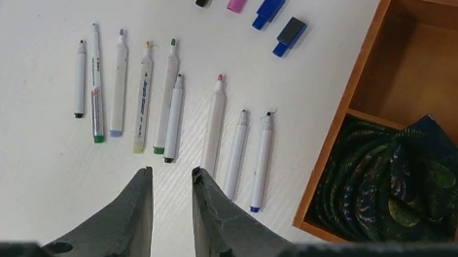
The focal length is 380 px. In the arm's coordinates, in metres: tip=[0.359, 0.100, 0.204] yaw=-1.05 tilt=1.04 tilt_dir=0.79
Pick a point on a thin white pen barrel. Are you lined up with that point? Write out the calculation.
Thin white pen barrel: pixel (178, 92)
Where the gripper would land if it went straight down: (267, 168)
Gap right in the picture ≈ -0.081 m
Gap up in the picture ≈ 0.072 m
Picture right, in the arm's axes = (cos(yaw), sin(yaw)) = (cos(-1.05), sin(-1.05)) = (0.498, -0.867)
Picture up, in the arm's axes = (-sin(yaw), cos(yaw)) = (0.867, 0.498)
Move = gap right * picture right + gap up * picture up = -0.081 * (0.498, -0.867) + 0.072 * (0.867, 0.498) = (0.022, 0.106) m
Target = tip + move = (0.359, 0.100) + (0.022, 0.106) = (0.381, 0.206) m
Length of the move = sqrt(0.022^2 + 0.106^2) = 0.108 m
Lined up (within 0.02 m)? 0.108 >= 0.02, so no
